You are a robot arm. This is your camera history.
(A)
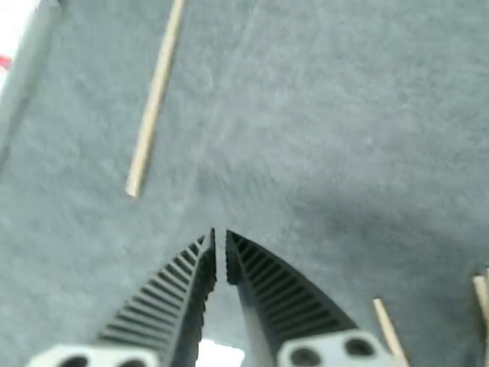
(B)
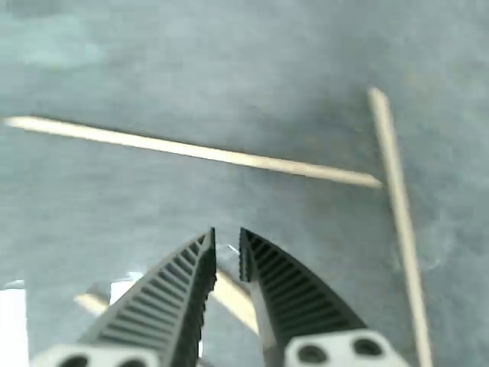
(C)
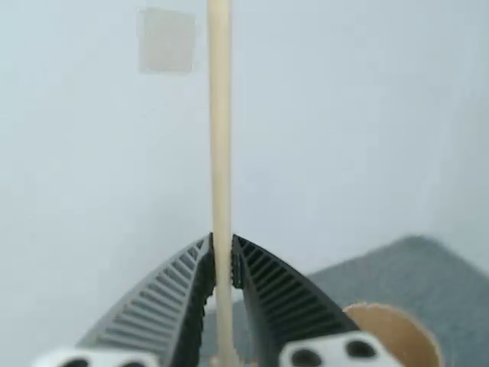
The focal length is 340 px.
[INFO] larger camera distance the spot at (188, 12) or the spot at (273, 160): the spot at (273, 160)
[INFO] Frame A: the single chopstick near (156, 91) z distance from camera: 10.4 in
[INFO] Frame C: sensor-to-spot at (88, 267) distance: 15.4 in
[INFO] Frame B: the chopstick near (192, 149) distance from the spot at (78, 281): 3.9 in
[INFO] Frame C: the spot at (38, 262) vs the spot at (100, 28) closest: the spot at (100, 28)
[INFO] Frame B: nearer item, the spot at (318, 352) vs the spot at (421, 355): the spot at (318, 352)
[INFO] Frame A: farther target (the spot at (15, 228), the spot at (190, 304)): the spot at (15, 228)
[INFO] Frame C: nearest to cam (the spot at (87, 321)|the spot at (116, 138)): the spot at (116, 138)
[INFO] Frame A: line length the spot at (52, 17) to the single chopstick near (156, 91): 4.7 in
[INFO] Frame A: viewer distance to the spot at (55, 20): 11.5 in
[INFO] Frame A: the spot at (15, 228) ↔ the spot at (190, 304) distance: 8.9 in
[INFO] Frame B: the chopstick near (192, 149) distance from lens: 7.5 in
